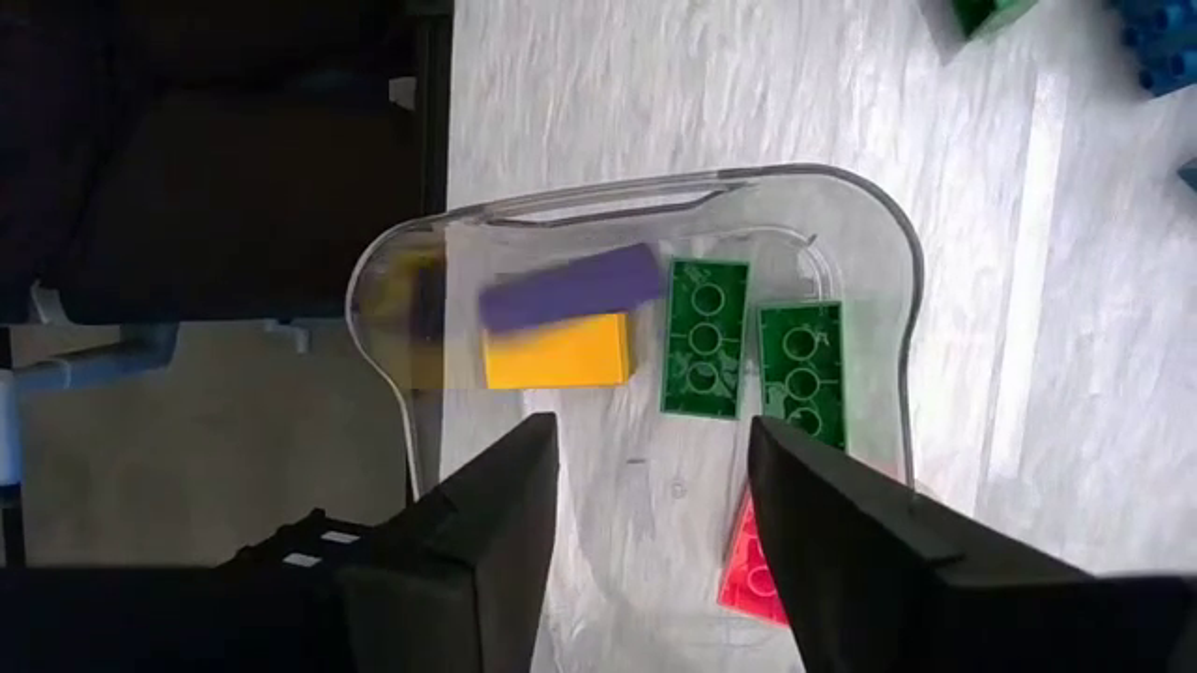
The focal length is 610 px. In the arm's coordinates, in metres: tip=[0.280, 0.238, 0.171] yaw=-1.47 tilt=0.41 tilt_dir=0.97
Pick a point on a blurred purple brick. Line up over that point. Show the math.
Blurred purple brick: pixel (569, 290)
Going straight down, the gripper lands at: (739, 346)
Gap right in the image ≈ -0.065 m
Gap up in the image ≈ 0.023 m
Image right, in the arm's axes = (cos(yaw), sin(yaw)) = (cos(-1.47), sin(-1.47)) = (0.101, -0.995)
Image up, in the arm's axes = (-sin(yaw), cos(yaw)) = (0.995, 0.101)
Move = gap right · image right + gap up · image up = -0.065 · (0.101, -0.995) + 0.023 · (0.995, 0.101) = (0.016, 0.067) m
Target = tip + move = (0.280, 0.238) + (0.016, 0.067) = (0.296, 0.305) m
Distance to move = √(0.016² + 0.067²) = 0.069 m
Lined up to begin with (within 0.02 m)? 0.069 ≥ 0.02, so no
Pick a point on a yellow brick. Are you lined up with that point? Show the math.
Yellow brick: pixel (558, 350)
Going straight down, the gripper lands at: (739, 346)
Gap right in the image ≈ -0.073 m
Gap up in the image ≈ -0.002 m
Image right, in the arm's axes = (cos(yaw), sin(yaw)) = (cos(-1.47), sin(-1.47)) = (0.101, -0.995)
Image up, in the arm's axes = (-sin(yaw), cos(yaw)) = (0.995, 0.101)
Move = gap right · image right + gap up · image up = -0.073 · (0.101, -0.995) + (-0.002) · (0.995, 0.101) = (-0.009, 0.072) m
Target = tip + move = (0.280, 0.238) + (-0.009, 0.072) = (0.271, 0.310) m
Distance to move = √((-0.009)² + 0.072²) = 0.073 m
Lined up (within 0.02 m)? 0.073 ≥ 0.02, so no
